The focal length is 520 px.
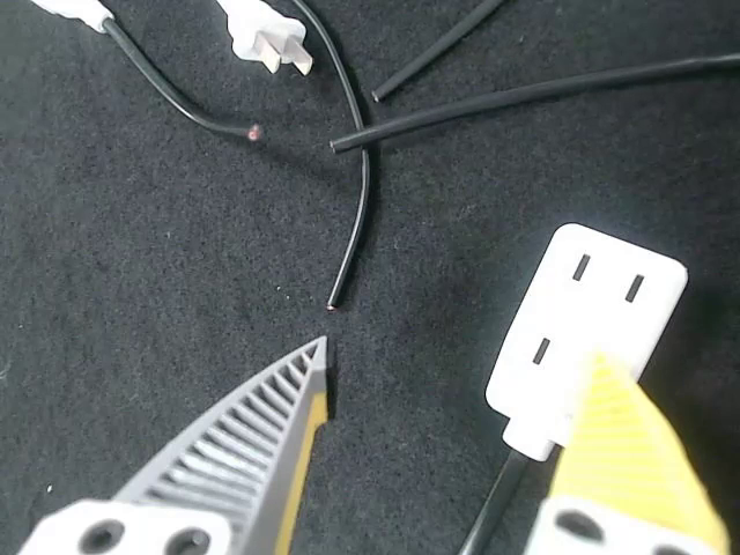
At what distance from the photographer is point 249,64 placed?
0.598 ft

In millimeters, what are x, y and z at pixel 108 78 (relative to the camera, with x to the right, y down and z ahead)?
(-97, -75, 205)

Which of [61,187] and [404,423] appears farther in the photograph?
[61,187]

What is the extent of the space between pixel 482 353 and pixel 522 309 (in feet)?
0.068

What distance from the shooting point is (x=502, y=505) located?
13.9 cm

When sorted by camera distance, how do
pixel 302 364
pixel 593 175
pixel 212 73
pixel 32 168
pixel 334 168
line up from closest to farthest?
pixel 302 364
pixel 593 175
pixel 334 168
pixel 212 73
pixel 32 168

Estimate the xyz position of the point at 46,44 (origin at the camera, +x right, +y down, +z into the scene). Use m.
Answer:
(-0.129, -0.094, 0.219)

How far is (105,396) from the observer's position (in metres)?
0.189

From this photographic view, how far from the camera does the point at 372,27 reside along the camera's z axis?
16.7cm

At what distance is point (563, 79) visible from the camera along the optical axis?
0.476 feet

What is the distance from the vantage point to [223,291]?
0.176 m

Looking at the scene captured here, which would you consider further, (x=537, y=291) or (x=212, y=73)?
(x=212, y=73)

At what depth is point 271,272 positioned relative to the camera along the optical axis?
171 millimetres

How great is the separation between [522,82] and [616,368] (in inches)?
3.25

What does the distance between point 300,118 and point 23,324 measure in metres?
0.137

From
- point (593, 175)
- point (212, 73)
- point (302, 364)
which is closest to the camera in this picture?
point (302, 364)

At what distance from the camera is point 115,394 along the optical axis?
18.7 cm

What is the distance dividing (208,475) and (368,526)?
8.2 centimetres

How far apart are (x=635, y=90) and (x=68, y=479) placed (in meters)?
0.222

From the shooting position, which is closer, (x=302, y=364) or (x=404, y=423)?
(x=302, y=364)

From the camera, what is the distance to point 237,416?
0.324ft

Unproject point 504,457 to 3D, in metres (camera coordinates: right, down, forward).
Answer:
(0.039, 0.049, 0.140)
